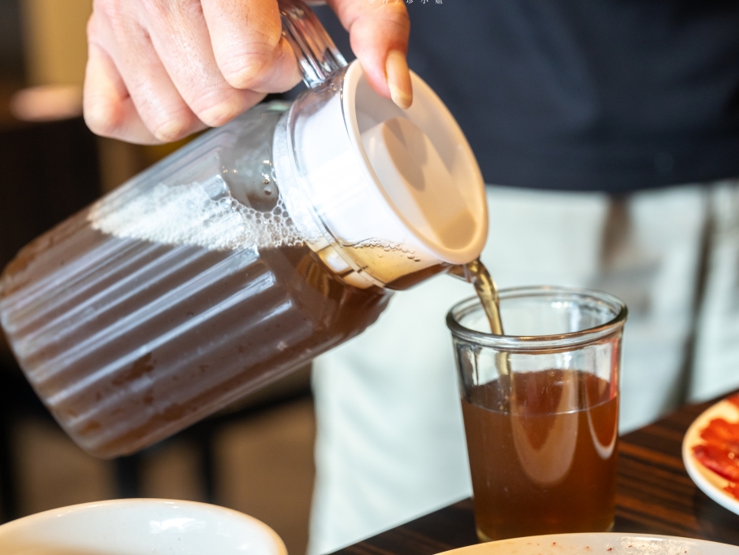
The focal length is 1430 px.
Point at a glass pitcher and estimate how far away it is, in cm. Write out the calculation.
Position in the image: (241, 253)
Opposite edges: (30, 379), (455, 123)
Apparent size = √((455 - 30)² + (379 - 123)²) = 496 px
Real size ≈ 20.5 cm
Depth = focal length × real size / apparent size = 1430 × 20.5 / 496 = 59.1 cm
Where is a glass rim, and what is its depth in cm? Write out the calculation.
Position in the image: (537, 340)
Opposite edges: (446, 324), (628, 312)
Apparent size = √((628 - 446)² + (324 - 312)²) = 182 px
Real size ≈ 7.1 cm
Depth = focal length × real size / apparent size = 1430 × 7.1 / 182 = 55.8 cm
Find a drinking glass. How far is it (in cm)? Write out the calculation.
Position in the image: (541, 409)
Opposite edges: (541, 286), (541, 534)
Apparent size = 534 - 286 = 248 px
Real size ≈ 9.8 cm
Depth = focal length × real size / apparent size = 1430 × 9.8 / 248 = 56.5 cm
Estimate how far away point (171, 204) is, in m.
0.60
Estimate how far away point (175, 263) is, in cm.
59.5
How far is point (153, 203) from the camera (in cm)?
61.4
